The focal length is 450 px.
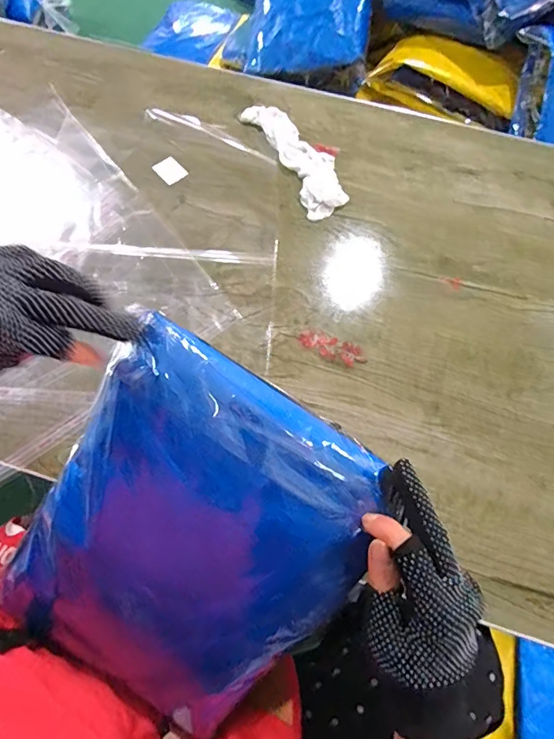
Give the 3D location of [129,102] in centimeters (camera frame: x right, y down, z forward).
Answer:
(-21.1, -38.0, 63.4)

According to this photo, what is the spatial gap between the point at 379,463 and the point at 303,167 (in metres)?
0.414

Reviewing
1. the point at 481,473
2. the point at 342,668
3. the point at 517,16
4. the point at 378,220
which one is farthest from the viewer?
the point at 517,16

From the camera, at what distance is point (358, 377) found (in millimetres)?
485

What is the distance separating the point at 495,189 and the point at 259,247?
31.9 centimetres

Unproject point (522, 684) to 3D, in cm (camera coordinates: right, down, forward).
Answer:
(31.9, 40.9, 60.5)

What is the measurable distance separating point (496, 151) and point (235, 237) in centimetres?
37.9

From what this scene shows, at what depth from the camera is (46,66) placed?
64.2 centimetres

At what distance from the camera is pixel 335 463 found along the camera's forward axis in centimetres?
32.4

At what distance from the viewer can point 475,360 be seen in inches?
19.58

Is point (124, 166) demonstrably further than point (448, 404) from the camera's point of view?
Yes

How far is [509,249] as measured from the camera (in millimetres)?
552

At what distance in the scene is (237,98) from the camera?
2.113 feet

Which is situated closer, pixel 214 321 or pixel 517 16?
pixel 214 321

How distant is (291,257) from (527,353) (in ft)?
0.927

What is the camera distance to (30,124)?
611 mm

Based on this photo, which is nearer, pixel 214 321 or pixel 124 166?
pixel 214 321

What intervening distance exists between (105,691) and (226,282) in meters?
0.413

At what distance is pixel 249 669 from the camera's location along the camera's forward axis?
0.361 metres

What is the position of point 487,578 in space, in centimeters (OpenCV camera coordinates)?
(19.0, 18.8, 41.7)

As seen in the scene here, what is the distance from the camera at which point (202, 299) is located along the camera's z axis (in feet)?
1.685

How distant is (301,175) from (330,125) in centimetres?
10.5

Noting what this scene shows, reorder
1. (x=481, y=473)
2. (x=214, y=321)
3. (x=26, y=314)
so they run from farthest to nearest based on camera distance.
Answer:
(x=214, y=321)
(x=481, y=473)
(x=26, y=314)
